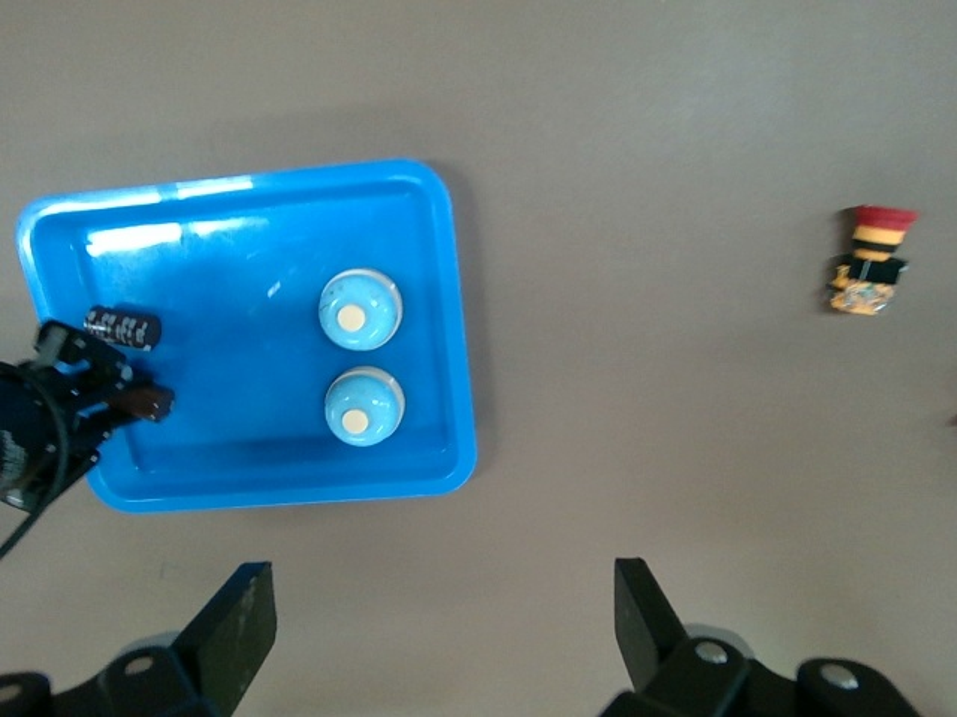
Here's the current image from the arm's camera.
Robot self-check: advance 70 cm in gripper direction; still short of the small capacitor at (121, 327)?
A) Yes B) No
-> B) No
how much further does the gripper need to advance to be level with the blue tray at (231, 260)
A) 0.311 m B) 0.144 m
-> A) 0.311 m
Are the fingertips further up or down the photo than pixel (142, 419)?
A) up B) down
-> B) down
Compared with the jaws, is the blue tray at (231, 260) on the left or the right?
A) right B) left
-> B) left
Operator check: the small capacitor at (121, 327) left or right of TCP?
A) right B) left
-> B) left
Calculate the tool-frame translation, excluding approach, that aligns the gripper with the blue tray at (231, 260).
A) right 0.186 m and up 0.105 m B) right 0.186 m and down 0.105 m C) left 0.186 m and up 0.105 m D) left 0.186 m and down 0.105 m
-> C) left 0.186 m and up 0.105 m
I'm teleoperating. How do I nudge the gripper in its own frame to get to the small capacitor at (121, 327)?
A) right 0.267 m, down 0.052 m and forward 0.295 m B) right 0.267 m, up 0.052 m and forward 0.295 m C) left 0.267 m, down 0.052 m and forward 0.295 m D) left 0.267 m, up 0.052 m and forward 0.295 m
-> D) left 0.267 m, up 0.052 m and forward 0.295 m
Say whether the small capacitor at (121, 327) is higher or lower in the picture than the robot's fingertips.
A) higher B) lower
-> A) higher
